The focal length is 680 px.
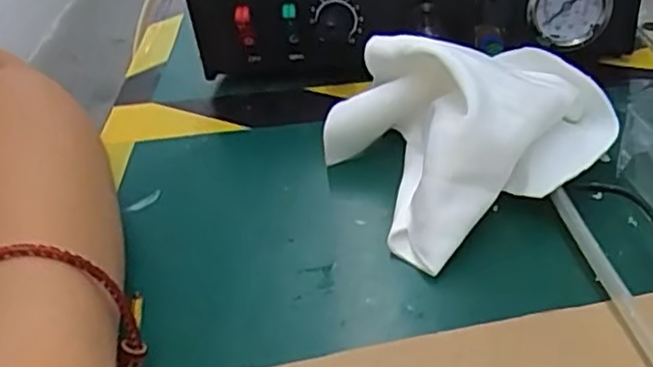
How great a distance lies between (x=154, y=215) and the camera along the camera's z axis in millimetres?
310

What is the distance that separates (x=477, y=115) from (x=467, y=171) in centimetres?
2.1

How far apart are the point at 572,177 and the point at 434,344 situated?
91 millimetres

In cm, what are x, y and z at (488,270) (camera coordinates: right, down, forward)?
(6.1, 3.3, 24.8)

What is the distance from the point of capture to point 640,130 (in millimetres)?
285

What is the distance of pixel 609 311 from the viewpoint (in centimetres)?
21.5

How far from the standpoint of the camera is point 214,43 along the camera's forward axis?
37.3 cm

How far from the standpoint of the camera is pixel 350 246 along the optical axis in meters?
0.271

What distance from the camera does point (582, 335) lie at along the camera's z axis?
0.691 ft

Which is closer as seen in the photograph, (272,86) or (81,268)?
(81,268)

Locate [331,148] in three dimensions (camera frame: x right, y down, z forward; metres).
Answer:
(0.003, -0.016, 0.314)

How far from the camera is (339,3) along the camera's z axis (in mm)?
359

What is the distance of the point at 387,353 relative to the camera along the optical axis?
0.217 meters

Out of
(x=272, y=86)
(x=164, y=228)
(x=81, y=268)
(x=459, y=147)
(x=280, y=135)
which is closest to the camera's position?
(x=81, y=268)

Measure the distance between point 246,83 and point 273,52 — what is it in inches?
0.93

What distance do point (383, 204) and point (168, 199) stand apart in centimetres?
9.7

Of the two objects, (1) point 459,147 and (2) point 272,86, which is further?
(2) point 272,86

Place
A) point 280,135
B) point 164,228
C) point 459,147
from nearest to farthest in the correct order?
point 459,147 < point 164,228 < point 280,135

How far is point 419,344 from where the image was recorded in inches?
8.59

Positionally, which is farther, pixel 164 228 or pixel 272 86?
pixel 272 86

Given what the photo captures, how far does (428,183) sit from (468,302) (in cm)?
4.6

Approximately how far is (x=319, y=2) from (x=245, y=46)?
4.7 centimetres

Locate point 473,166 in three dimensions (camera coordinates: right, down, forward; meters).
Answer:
(0.055, -0.006, 0.245)
